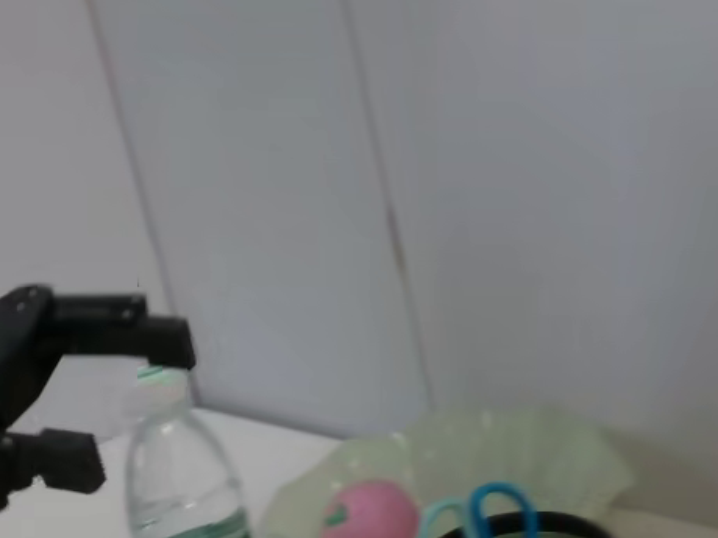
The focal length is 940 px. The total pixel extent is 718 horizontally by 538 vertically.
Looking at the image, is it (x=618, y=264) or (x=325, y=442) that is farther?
(x=325, y=442)

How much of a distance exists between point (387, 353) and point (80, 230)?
0.38m

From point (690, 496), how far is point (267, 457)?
0.38 meters

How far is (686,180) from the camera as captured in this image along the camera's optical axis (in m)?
0.50

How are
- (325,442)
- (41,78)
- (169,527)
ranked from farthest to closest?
(41,78), (325,442), (169,527)

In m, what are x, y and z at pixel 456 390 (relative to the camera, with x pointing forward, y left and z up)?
(0.694, -0.071, -0.089)

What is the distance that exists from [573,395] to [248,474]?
0.31m

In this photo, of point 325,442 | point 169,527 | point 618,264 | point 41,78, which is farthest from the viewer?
point 41,78

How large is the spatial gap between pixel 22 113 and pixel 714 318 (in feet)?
2.20

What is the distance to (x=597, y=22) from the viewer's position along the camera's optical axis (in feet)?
1.68

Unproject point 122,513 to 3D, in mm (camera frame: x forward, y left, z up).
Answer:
(775, 193, -200)

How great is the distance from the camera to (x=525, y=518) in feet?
1.29

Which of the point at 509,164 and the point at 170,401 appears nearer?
the point at 170,401

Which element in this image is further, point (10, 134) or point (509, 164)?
point (10, 134)

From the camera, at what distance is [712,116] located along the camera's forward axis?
1.569ft

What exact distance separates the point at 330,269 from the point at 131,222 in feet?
1.00

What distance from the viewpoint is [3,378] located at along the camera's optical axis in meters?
0.39

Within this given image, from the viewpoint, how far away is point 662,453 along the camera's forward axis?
1.863 ft

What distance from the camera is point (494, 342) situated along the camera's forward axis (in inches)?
25.49

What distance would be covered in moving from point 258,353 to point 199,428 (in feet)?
1.33

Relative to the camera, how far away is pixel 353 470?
25.42 inches

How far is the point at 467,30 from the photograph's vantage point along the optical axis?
1.906 feet

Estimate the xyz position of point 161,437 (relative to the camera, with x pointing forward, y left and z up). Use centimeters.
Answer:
(48.2, 10.1, -8.6)
